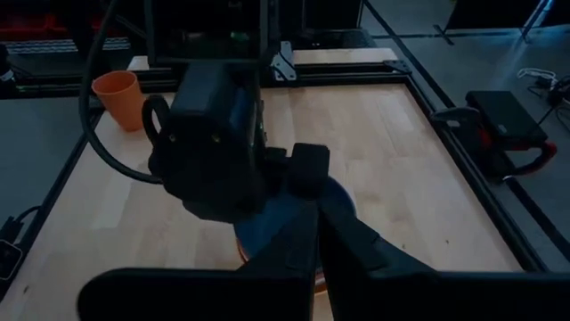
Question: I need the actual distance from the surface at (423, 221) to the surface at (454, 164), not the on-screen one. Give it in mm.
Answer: 163

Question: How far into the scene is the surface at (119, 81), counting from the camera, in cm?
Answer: 57.2

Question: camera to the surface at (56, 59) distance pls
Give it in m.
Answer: 2.303

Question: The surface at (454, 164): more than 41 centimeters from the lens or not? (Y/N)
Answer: Y

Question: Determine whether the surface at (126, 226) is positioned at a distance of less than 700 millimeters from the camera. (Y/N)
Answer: Y

